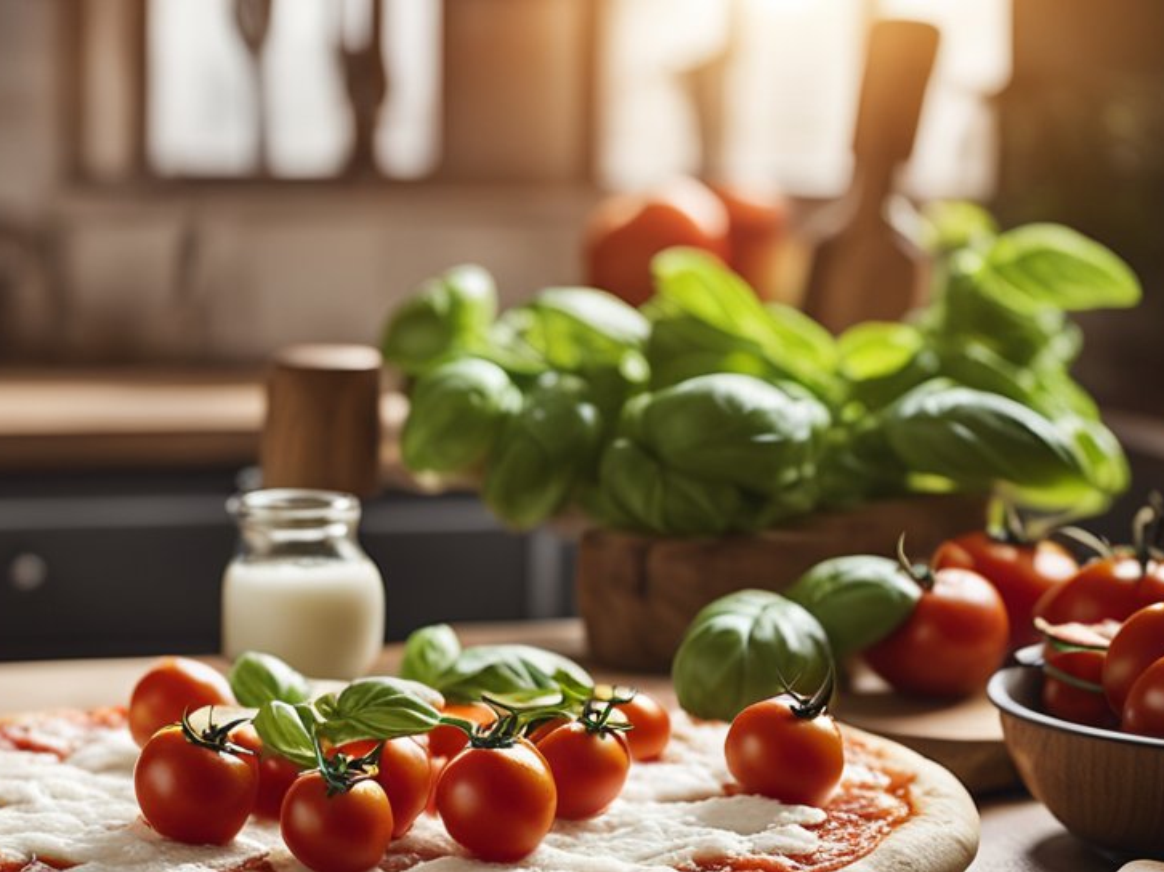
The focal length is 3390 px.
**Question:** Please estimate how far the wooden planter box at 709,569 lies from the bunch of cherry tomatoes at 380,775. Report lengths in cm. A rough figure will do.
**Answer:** About 32 centimeters.

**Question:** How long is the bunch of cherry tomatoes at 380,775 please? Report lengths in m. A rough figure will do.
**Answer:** It measures roughly 0.14 meters.

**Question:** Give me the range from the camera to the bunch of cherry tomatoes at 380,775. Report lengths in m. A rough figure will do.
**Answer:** Roughly 0.89 meters.

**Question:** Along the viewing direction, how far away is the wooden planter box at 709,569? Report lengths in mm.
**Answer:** The camera is 1176 millimeters from the wooden planter box at 709,569.

